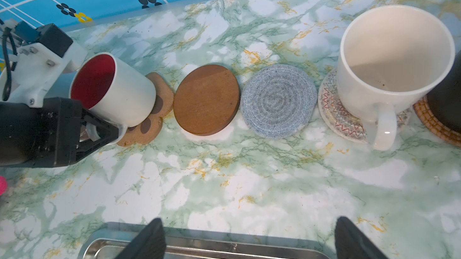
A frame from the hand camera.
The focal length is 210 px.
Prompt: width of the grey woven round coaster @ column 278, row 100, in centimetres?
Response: 11 cm

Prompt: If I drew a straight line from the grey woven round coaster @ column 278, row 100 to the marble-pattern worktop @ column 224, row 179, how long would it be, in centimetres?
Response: 13 cm

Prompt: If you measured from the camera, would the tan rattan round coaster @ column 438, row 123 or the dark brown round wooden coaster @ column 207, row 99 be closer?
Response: The tan rattan round coaster

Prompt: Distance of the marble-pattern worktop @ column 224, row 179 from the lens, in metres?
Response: 0.29 m

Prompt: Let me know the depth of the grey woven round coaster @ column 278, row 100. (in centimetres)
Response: 30 cm

